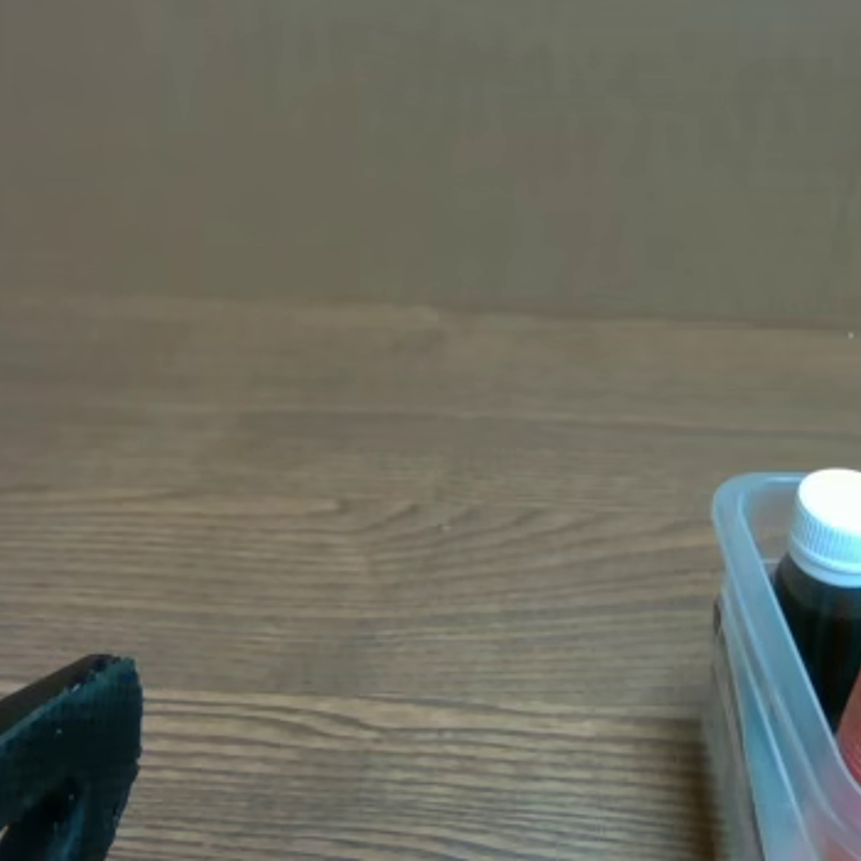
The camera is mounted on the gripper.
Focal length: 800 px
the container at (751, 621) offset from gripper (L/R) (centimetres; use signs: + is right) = 6.1
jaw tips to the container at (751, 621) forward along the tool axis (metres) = 0.093
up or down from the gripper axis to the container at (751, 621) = down
